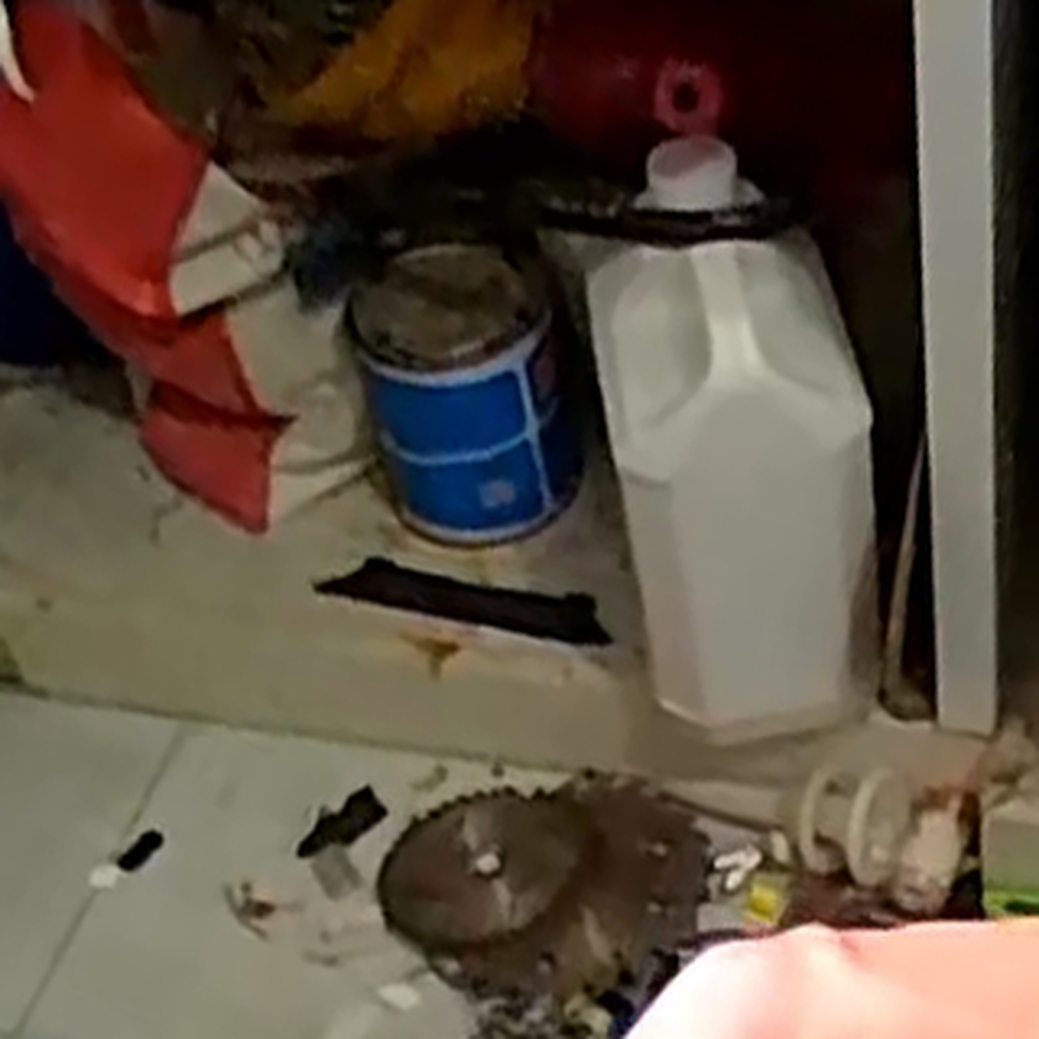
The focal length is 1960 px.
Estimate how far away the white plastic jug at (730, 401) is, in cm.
84.8
